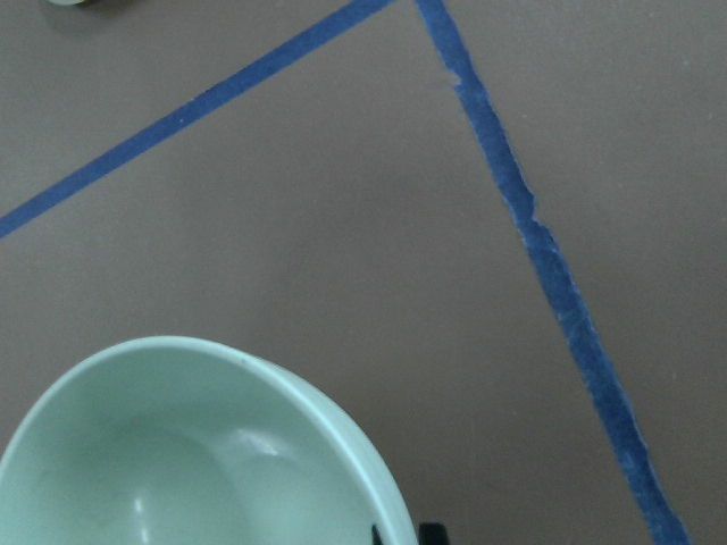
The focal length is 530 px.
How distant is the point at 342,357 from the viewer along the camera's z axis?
0.20 meters

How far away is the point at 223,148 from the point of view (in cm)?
22.1

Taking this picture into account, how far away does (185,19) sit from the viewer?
23.2cm

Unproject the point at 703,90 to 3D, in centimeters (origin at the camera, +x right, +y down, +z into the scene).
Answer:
(10.6, -5.6, 16.3)

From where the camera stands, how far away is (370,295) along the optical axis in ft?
0.64

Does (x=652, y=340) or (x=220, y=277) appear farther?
(x=220, y=277)

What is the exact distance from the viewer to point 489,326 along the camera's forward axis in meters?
0.18

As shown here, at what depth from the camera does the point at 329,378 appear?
0.20 meters

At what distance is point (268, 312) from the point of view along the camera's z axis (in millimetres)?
208

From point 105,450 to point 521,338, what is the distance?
14.9 cm

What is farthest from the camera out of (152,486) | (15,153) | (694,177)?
(15,153)

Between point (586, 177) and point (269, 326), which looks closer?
point (586, 177)

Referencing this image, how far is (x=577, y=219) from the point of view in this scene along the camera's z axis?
0.17 m

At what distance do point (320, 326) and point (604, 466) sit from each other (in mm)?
107

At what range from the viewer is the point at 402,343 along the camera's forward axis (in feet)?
0.62

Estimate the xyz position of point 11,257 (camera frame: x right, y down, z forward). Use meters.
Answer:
(-0.174, -0.007, 0.258)

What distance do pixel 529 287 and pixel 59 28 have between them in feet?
0.83

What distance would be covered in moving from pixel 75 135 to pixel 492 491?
0.24 meters

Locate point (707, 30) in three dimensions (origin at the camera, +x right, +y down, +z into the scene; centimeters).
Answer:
(10.8, -7.6, 16.4)

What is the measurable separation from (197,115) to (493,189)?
131 millimetres

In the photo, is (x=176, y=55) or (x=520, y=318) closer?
(x=520, y=318)

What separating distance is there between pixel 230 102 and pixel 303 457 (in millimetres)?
145

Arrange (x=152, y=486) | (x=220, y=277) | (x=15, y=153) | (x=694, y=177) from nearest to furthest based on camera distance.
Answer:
(x=694, y=177) → (x=152, y=486) → (x=220, y=277) → (x=15, y=153)
